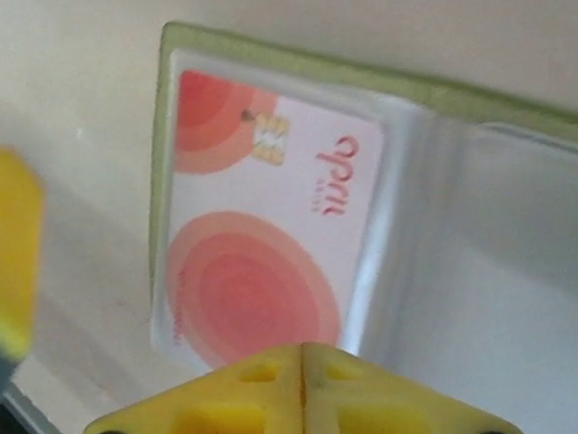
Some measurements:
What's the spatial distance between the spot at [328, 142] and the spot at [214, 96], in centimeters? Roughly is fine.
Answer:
Roughly 3 cm.
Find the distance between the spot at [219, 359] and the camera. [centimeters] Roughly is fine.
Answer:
Somewhere near 17 cm.
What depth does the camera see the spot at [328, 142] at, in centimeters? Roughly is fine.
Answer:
12 cm.
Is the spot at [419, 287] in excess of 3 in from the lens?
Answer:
yep
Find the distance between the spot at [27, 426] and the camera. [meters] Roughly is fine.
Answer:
About 0.31 m from the camera.
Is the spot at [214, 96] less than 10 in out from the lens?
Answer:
yep
